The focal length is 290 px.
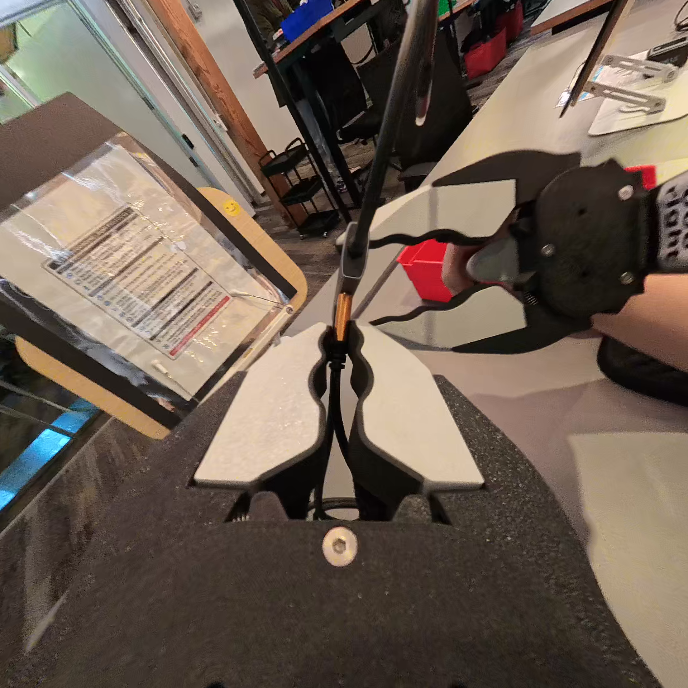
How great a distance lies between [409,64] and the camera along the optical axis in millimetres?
69

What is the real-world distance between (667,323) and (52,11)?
4787mm

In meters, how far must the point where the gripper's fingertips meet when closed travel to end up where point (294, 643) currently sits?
0.116

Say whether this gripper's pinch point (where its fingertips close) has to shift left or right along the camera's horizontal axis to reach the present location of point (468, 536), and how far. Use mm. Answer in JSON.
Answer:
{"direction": "right", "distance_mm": 23}

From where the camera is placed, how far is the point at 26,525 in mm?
1975

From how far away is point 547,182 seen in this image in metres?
0.144

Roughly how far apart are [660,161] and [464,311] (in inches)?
29.37

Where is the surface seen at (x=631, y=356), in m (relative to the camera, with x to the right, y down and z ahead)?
(0.319, 0.013, 0.320)

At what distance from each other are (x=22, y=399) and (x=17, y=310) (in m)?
5.380

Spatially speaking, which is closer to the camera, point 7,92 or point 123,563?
point 123,563

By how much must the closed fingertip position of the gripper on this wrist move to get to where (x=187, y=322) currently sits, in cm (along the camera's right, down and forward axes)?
(-22.6, -2.2, 27.5)

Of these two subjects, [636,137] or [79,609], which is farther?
[636,137]

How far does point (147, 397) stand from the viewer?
1.290 ft

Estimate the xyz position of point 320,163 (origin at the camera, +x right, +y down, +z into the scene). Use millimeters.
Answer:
(-153, -1181, 1885)

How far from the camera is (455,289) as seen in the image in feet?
0.687

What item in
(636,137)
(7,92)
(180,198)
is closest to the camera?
(180,198)

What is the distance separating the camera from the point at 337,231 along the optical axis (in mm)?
2647

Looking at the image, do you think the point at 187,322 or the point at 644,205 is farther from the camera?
the point at 187,322

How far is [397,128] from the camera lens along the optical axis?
80mm

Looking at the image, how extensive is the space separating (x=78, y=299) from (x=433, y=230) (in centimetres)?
42.8

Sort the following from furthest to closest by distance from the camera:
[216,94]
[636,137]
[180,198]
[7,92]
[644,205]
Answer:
[7,92]
[216,94]
[636,137]
[180,198]
[644,205]

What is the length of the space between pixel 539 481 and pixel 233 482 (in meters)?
0.067

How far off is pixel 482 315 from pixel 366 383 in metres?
0.093

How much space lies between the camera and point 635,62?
27.29 inches

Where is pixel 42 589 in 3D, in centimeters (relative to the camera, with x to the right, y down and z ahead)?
(-160.6, 130.6, 153.7)

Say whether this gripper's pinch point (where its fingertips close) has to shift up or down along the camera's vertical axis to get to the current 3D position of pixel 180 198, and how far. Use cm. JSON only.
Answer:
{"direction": "up", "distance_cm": 19.9}

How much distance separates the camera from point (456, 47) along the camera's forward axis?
293.8 centimetres
